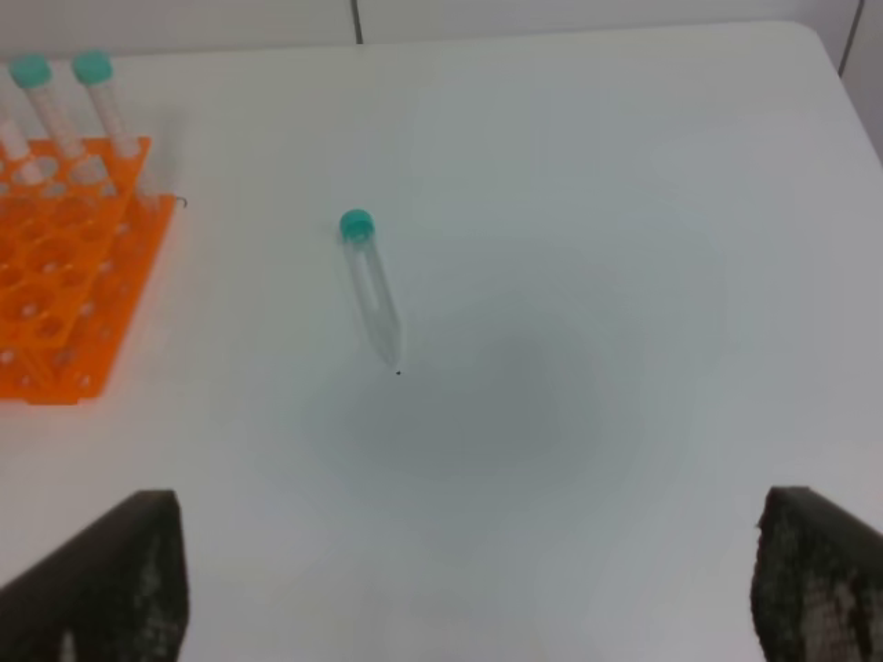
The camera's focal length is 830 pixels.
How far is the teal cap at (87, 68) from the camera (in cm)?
46.1
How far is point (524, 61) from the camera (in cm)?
66.0
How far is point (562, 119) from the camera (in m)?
0.608
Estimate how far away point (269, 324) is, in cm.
49.9
